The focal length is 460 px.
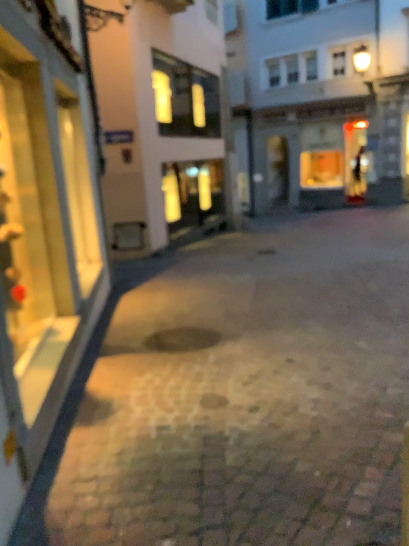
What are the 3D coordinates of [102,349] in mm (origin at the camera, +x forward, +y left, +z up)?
(3984, 880, -718)

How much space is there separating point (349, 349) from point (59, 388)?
82.9 inches

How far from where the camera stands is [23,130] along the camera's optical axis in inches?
134

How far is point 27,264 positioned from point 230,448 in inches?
86.2

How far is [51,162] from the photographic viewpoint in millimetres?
3455

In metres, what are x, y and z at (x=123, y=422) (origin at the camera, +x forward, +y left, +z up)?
(2.68, 0.47, -0.91)

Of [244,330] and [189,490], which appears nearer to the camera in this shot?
[189,490]

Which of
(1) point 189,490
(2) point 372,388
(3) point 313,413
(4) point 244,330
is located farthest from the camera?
(4) point 244,330

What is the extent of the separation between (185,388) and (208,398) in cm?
25

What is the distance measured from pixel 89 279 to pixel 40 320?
134 cm

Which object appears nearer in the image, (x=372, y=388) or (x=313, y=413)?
(x=313, y=413)

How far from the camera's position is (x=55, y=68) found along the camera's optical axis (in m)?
3.76

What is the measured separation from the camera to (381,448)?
2.13m

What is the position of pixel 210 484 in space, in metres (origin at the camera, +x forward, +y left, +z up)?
(2.08, -0.03, -0.98)

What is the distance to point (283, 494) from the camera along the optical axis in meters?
1.95

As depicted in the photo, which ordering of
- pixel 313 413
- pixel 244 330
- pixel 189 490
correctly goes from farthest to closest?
pixel 244 330, pixel 313 413, pixel 189 490

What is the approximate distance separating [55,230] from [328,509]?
8.87 ft

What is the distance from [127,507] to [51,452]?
23.9 inches

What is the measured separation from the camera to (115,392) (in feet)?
10.2

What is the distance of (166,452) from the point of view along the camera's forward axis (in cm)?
236

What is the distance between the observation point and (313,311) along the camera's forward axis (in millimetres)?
4605

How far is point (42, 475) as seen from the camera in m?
2.19

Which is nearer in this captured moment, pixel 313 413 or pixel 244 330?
pixel 313 413
